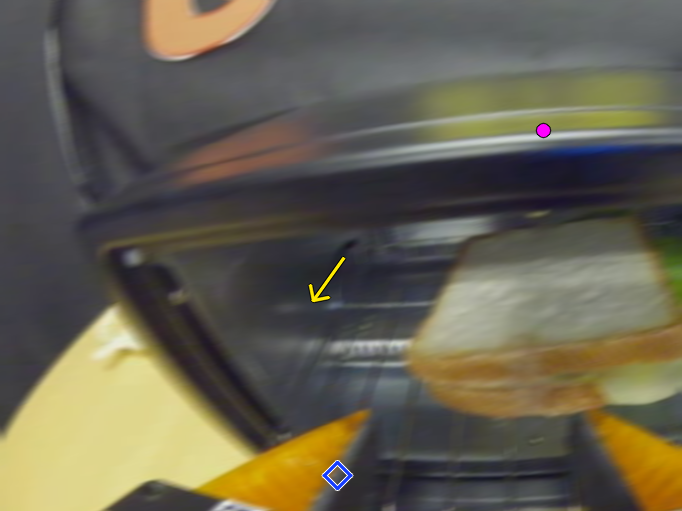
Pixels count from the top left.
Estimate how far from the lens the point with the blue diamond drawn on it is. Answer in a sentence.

The camera is separated from the point with the blue diamond drawn on it by 10.3 cm.

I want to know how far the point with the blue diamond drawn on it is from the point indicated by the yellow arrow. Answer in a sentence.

From the point with the blue diamond drawn on it to the point indicated by the yellow arrow it is 13.4 cm.

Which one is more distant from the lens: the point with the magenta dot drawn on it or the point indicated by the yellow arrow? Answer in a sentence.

Of the point with the magenta dot drawn on it and the point indicated by the yellow arrow, the one farther from the camera is the point indicated by the yellow arrow.

